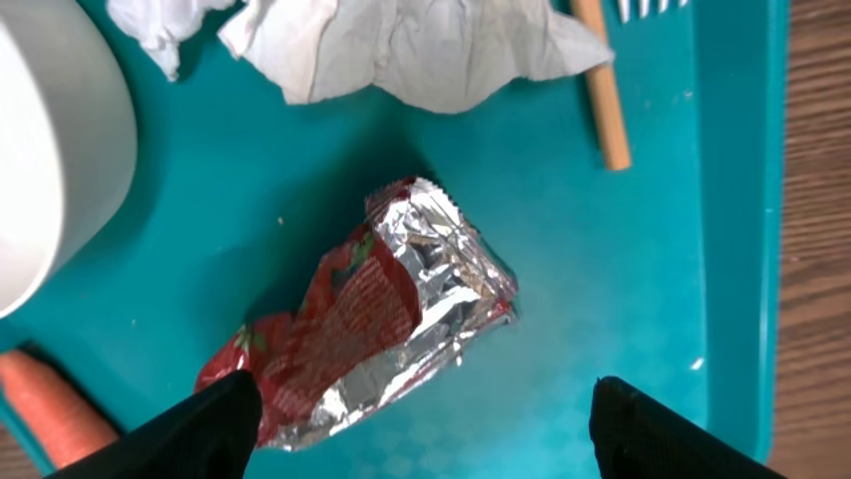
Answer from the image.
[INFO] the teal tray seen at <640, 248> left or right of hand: right
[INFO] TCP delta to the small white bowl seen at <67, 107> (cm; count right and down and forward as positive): [-8.6, -5.6, +3.5]
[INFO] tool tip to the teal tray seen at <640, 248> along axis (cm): 6.3
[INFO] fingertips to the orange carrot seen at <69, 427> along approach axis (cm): 5.5
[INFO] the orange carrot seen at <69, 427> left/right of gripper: left
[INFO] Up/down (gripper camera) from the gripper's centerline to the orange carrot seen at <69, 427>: down
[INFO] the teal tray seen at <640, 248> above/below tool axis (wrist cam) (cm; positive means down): -0.4
